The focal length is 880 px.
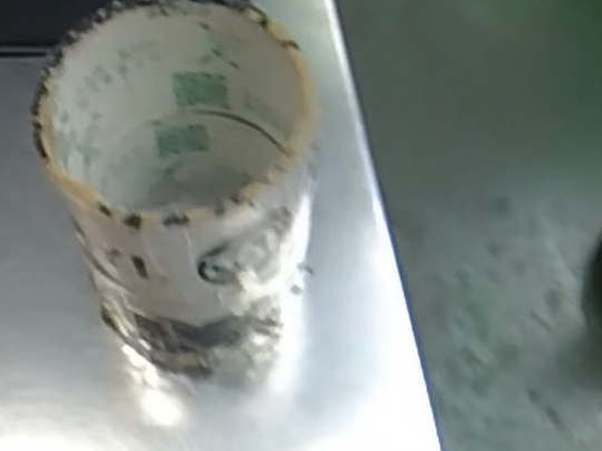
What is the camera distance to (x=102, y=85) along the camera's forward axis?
292 mm

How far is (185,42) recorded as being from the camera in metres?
0.293

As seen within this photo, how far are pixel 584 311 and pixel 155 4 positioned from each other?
0.231m

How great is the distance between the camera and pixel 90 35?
27.2 cm

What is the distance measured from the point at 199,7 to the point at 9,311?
0.519 feet

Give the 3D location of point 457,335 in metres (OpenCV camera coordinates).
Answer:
(0.066, 0.047, 0.375)

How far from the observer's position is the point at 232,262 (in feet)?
0.882

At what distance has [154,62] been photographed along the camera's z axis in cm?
29.8

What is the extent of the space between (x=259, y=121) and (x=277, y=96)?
0.020m

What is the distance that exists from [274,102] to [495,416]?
0.521ft

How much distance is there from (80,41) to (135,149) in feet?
0.234

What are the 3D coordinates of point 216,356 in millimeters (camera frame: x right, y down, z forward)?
(-32, 50, 328)

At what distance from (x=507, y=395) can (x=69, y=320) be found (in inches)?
7.21

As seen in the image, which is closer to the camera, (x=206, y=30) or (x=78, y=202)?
(x=78, y=202)

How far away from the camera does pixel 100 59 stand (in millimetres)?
283

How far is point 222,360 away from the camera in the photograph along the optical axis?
0.333 m

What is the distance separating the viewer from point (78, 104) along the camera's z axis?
284 mm

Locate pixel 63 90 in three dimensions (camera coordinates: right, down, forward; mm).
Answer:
(-74, -42, 271)

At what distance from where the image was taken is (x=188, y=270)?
0.264 meters
